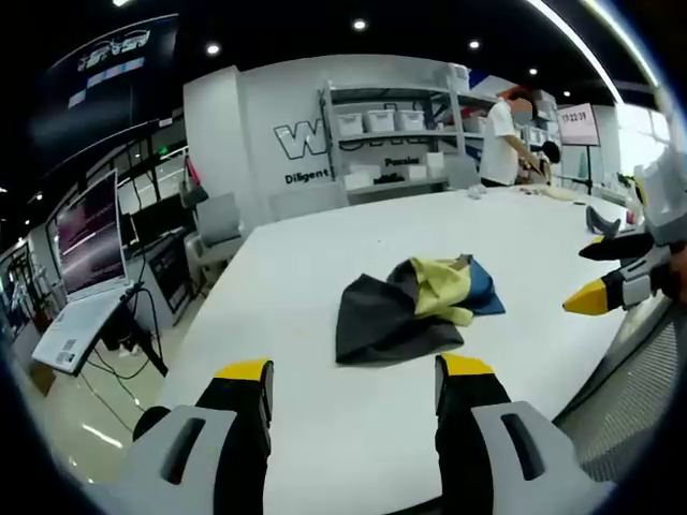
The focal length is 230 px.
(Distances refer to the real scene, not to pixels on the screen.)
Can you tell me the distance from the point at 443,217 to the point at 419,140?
2.548 m

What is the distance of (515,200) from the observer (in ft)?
3.023

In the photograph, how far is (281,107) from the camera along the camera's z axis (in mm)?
2256

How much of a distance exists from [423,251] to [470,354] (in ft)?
1.099

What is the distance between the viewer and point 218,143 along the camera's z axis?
2014 mm

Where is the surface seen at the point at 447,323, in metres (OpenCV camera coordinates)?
(0.143, 0.096, 0.300)

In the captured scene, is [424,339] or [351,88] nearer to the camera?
[424,339]

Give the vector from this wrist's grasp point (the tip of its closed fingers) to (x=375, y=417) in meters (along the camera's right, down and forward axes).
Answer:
(0.030, 0.116, 0.068)

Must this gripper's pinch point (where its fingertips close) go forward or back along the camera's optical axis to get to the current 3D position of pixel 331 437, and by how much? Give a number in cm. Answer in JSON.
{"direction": "forward", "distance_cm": 5.2}

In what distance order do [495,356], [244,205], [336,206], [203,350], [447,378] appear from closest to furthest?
[447,378] < [495,356] < [203,350] < [336,206] < [244,205]

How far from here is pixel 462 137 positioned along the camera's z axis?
2181 mm

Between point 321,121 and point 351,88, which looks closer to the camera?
point 351,88

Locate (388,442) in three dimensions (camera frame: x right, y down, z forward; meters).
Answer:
(0.038, 0.178, 0.163)

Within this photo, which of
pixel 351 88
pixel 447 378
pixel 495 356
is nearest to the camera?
pixel 447 378

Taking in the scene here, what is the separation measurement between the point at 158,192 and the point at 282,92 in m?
2.385

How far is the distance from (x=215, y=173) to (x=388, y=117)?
1974mm

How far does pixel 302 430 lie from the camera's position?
18.6 centimetres

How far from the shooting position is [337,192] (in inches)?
50.49

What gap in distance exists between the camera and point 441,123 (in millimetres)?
2261

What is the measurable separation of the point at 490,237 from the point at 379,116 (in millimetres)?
1999

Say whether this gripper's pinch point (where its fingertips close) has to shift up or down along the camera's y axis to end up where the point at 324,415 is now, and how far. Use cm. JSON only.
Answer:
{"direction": "down", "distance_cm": 12.1}

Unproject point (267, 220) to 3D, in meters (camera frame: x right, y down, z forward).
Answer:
(-1.006, -0.459, 2.690)

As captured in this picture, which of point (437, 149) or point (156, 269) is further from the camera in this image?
point (437, 149)

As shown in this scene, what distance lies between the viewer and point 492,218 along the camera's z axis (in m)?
0.705

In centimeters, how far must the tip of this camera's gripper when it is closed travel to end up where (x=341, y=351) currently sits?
17.0

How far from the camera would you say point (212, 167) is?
2.087 metres

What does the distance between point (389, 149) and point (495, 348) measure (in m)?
2.942
